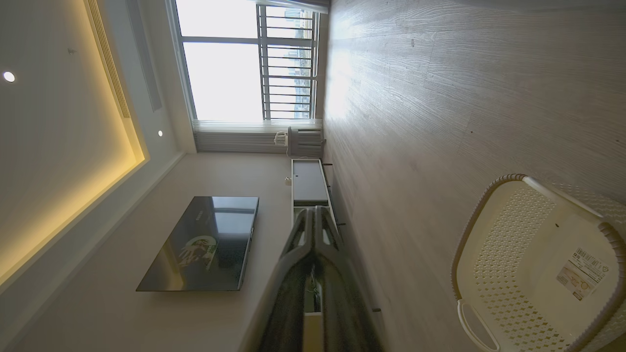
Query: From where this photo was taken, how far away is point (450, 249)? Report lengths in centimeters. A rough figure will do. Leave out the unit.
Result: 76
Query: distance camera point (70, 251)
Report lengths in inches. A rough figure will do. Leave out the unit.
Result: 79
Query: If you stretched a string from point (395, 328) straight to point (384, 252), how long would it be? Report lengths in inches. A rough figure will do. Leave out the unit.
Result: 15
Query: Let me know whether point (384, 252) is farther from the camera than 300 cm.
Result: No
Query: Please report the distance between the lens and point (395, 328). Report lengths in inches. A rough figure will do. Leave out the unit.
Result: 48
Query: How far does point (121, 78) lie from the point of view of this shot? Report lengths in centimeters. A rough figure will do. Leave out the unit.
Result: 270
